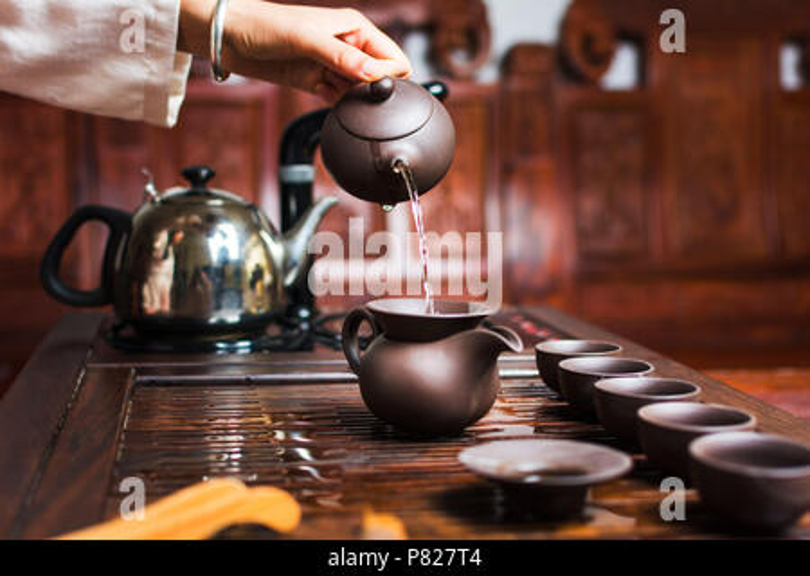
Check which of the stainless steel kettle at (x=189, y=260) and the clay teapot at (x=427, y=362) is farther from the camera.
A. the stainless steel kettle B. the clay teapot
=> A. the stainless steel kettle
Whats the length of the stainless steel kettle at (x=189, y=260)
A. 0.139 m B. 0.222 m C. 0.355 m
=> B. 0.222 m
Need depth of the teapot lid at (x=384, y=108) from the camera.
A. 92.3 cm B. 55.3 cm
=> A. 92.3 cm
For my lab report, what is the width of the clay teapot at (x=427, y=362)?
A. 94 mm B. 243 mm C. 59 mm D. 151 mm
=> A. 94 mm
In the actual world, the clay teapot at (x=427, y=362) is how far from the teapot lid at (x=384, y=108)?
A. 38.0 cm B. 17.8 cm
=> B. 17.8 cm
